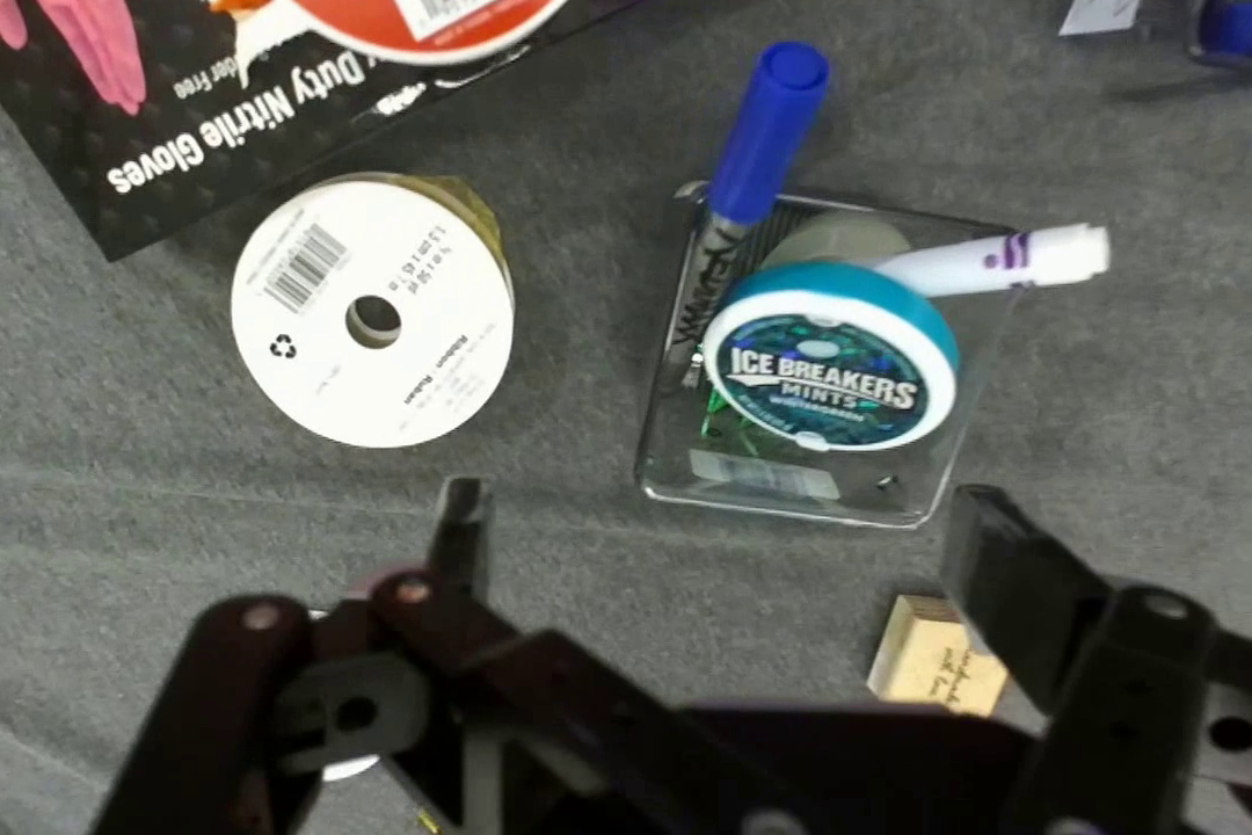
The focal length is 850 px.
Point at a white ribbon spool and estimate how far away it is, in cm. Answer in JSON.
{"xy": [375, 370], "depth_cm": 31.7}
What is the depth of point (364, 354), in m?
0.314
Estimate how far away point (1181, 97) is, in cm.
30.5
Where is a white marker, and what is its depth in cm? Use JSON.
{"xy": [998, 260], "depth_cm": 22.8}
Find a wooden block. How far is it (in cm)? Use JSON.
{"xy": [941, 660], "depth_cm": 38.1}
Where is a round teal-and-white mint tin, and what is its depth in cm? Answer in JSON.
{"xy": [831, 370], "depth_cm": 24.6}
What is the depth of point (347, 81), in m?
0.240
